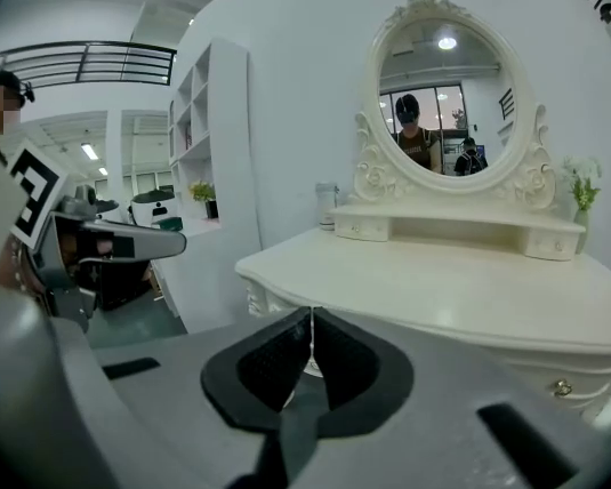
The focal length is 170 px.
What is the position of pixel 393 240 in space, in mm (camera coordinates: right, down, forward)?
(262, -8, 477)

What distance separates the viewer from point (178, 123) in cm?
101.5

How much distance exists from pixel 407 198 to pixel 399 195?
0.027m

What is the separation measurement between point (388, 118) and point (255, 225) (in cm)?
88.7

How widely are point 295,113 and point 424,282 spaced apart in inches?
32.20

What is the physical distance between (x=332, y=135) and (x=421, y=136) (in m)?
0.334

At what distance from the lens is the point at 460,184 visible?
0.369m

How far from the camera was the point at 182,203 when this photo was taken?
133.1cm

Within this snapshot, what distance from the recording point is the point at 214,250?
85.0 centimetres

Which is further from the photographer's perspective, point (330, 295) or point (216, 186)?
point (216, 186)

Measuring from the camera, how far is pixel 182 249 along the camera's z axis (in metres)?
0.163

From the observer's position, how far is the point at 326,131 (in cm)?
60.3

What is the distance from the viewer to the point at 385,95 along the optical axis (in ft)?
1.365

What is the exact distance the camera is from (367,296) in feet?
0.863

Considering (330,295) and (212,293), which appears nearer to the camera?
(330,295)

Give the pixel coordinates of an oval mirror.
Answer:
(453, 109)

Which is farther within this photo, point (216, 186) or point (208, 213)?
point (208, 213)

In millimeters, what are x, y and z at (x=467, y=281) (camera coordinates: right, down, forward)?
(295, 77, 242)
